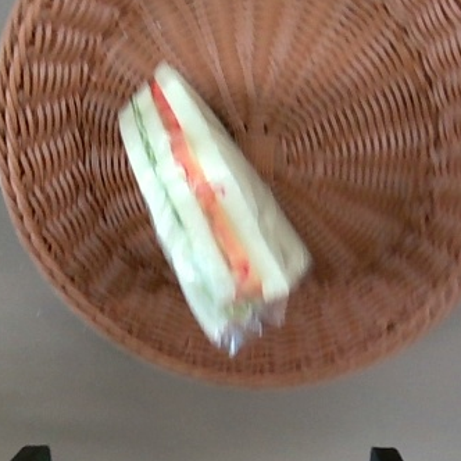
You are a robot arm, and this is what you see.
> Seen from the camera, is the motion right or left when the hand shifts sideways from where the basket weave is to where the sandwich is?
left
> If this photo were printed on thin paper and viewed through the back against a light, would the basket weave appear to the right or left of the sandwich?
left
